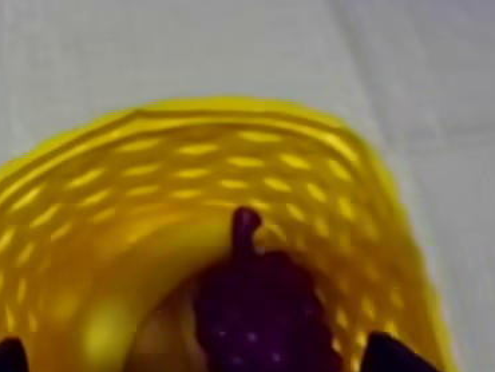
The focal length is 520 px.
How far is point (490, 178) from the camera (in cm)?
31.5
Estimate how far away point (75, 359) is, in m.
0.231
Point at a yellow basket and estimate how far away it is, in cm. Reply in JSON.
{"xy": [19, 257], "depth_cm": 20.3}
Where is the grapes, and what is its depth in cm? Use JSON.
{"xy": [266, 337], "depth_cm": 22.9}
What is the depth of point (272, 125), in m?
0.204
